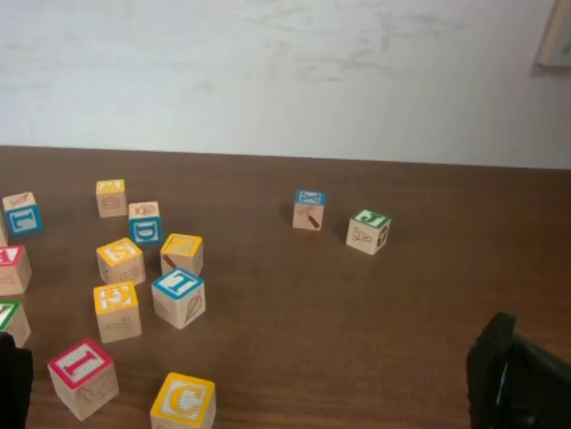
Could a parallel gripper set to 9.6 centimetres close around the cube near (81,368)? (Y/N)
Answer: Y
